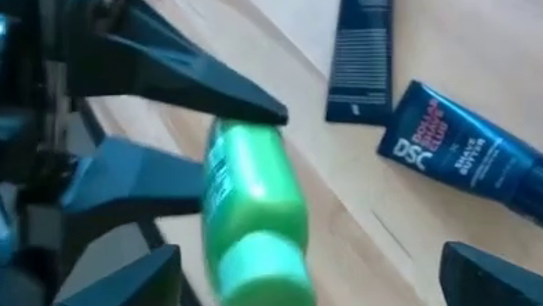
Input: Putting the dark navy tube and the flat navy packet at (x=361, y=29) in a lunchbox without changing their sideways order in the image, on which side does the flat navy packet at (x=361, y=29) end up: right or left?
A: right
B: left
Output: B
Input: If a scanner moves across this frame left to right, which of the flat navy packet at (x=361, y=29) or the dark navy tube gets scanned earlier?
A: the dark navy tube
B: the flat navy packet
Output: B
